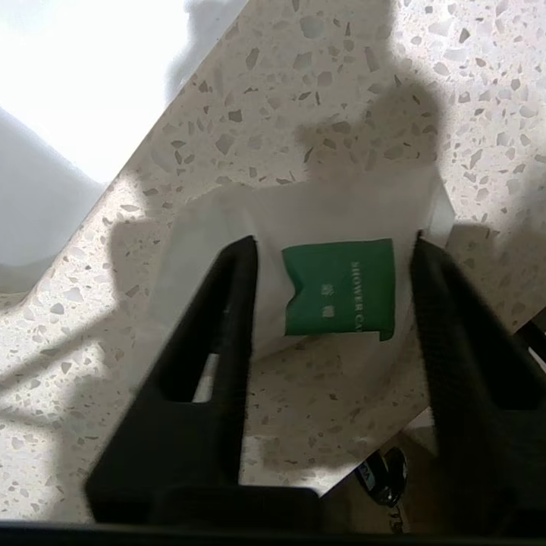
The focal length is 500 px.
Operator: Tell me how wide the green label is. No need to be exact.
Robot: 25 mm
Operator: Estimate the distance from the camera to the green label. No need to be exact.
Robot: 126 mm
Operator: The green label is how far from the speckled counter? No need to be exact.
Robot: 66 mm
